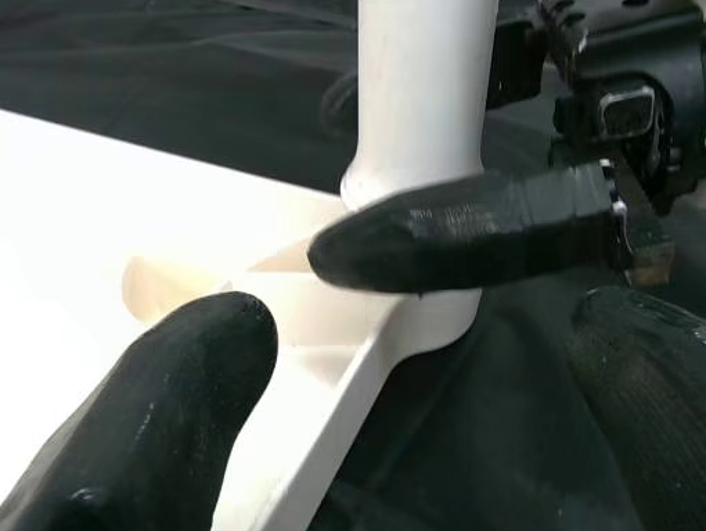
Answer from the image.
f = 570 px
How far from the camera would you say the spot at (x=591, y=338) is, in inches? 3.5 inches
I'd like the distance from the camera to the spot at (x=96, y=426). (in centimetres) 6.1 centimetres
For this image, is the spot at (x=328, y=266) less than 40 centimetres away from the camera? Yes
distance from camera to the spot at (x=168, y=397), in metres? 0.066 metres
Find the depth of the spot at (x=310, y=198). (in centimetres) 19.6 centimetres
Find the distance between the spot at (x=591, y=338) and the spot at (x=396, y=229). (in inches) 2.0 inches
